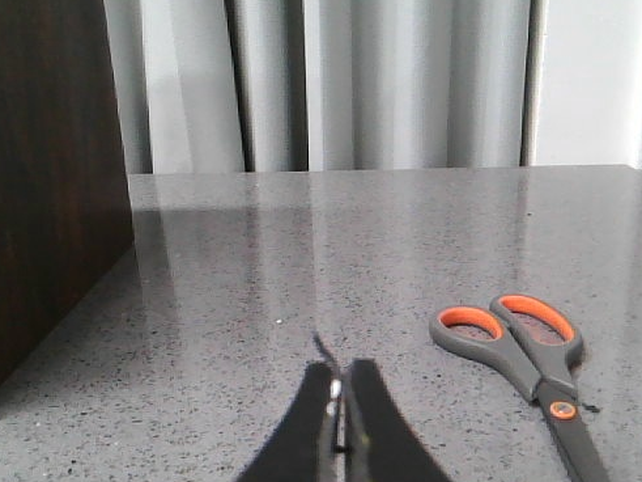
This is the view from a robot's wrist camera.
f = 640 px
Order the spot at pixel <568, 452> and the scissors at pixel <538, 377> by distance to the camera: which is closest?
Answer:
the spot at pixel <568, 452>
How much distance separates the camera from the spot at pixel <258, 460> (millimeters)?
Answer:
82 millimeters
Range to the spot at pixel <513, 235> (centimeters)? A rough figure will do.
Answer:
53 centimeters
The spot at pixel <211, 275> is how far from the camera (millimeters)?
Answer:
465 millimeters
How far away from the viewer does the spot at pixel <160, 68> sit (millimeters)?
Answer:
720 millimeters
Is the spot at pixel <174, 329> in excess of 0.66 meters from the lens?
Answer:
no
